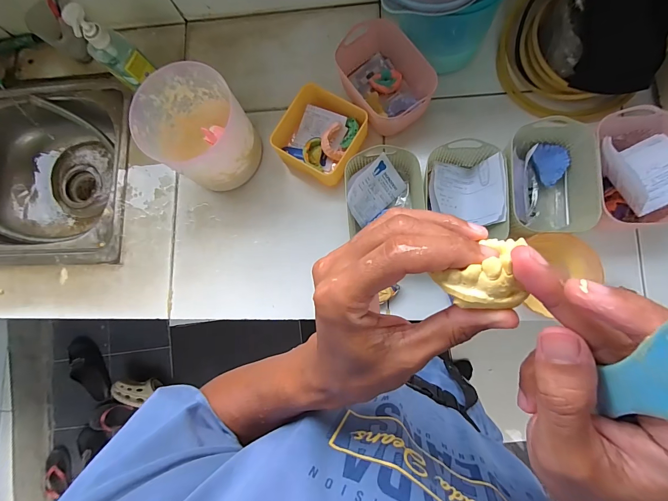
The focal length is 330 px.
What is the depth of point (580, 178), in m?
0.483
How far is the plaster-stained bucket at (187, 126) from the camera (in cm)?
57.4
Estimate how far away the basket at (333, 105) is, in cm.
59.4
